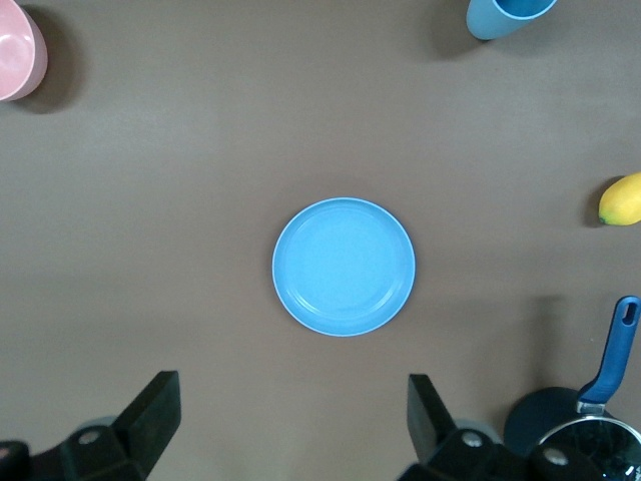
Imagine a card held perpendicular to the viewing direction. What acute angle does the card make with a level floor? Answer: about 10°
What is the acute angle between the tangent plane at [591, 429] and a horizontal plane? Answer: about 12°
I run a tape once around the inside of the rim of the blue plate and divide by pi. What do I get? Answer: about 18.5 cm
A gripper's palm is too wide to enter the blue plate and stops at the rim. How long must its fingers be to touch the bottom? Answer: about 1.3 cm
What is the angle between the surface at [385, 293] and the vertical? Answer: about 74°
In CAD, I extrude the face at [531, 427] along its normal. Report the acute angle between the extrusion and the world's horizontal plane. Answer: about 6°
